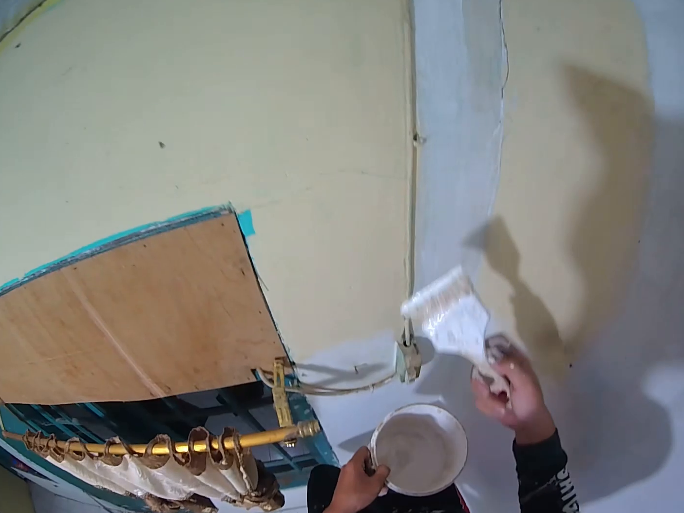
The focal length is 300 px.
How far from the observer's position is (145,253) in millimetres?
362

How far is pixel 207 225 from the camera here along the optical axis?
1.210 feet

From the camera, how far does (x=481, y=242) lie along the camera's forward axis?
0.525 meters

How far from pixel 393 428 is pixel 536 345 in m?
0.381

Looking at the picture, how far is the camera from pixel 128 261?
0.358 meters

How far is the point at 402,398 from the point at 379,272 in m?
0.486

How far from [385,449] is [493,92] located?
73.7 cm

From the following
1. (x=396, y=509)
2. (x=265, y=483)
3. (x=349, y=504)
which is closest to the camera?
(x=349, y=504)

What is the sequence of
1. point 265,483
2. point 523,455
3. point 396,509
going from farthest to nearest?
point 265,483
point 396,509
point 523,455

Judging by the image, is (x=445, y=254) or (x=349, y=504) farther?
(x=445, y=254)

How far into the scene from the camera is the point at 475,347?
12.07 inches

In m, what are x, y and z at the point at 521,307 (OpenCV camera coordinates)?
(0.316, 0.089, 0.456)

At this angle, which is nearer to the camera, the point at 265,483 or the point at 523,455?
the point at 523,455

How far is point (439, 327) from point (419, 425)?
0.421 meters

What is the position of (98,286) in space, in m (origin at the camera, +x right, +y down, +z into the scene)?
(-0.391, 0.046, 0.359)

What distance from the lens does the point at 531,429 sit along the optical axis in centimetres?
26.9

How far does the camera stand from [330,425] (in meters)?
0.802

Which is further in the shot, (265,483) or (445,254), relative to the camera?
(265,483)

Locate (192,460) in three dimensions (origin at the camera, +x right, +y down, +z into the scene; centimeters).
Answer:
(-29.1, 38.7, 42.2)

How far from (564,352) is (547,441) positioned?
0.159 metres

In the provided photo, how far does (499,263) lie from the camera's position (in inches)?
19.52

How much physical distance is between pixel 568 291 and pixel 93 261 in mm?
708

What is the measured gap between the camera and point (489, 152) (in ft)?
1.384
